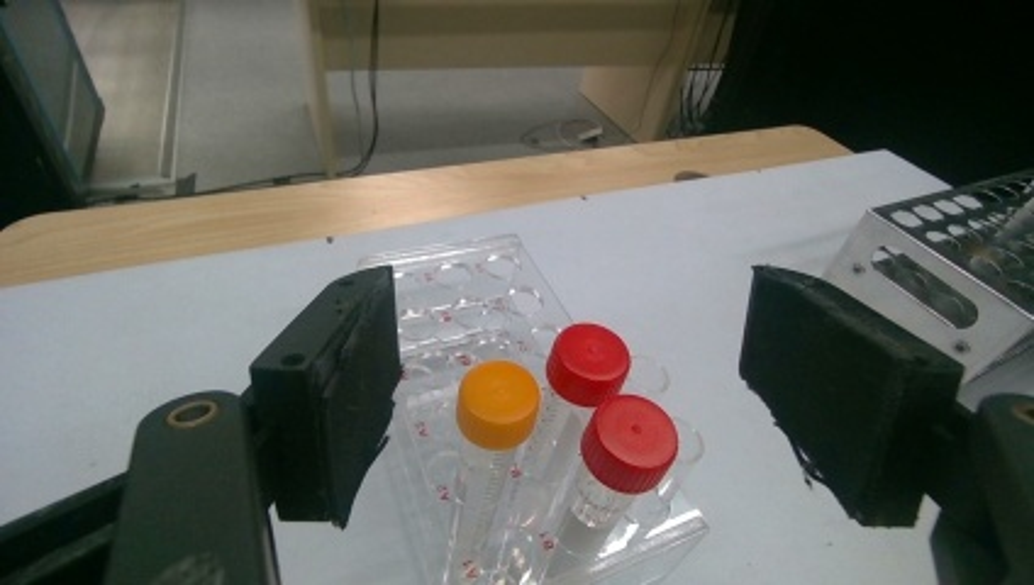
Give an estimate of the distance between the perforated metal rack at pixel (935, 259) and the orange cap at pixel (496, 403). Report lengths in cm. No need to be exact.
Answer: Roughly 30 cm
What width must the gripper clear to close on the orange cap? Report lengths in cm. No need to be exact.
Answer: Roughly 2 cm
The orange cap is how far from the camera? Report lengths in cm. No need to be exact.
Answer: Roughly 13 cm
